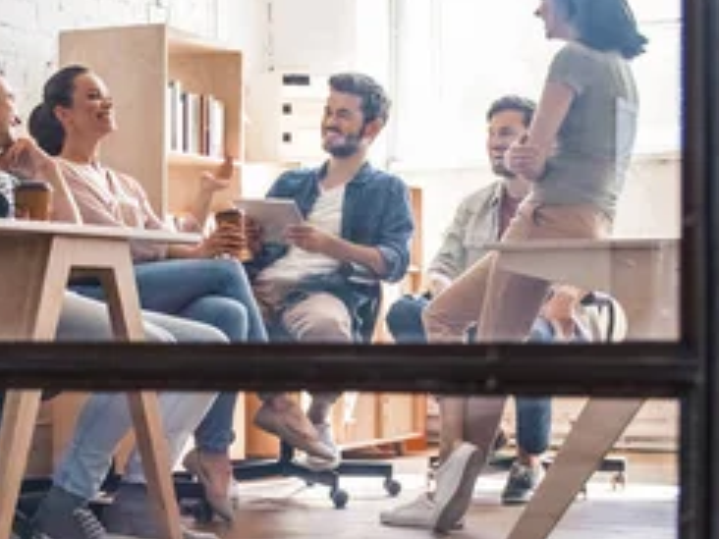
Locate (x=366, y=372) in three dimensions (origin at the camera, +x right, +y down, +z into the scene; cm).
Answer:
(1, 7, 119)

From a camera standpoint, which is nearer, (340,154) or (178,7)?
(340,154)

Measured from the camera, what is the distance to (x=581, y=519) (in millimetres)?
4196

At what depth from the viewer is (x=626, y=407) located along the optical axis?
341 cm

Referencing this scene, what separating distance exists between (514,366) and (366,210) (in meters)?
3.54

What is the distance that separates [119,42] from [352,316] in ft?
5.50

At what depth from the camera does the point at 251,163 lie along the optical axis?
6473 mm

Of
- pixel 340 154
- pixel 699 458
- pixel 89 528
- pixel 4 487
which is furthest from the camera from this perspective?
pixel 340 154

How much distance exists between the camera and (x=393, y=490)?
4803 mm

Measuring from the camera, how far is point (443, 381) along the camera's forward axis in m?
1.17

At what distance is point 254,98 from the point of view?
22.2 feet

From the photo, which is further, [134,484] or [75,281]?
[134,484]

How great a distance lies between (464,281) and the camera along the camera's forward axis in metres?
3.89

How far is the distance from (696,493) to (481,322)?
2523mm

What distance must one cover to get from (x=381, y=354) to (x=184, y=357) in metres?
0.17

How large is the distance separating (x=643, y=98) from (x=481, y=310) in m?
2.89

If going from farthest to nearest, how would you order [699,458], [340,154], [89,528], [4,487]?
[340,154], [89,528], [4,487], [699,458]

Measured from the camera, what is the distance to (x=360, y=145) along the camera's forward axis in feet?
16.7

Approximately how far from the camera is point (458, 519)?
414 cm

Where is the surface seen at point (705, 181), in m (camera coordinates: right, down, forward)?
(0.22, -0.06, 1.10)

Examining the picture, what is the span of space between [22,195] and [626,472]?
2.75 meters

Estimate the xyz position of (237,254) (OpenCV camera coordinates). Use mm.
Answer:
(-298, -35, 4038)
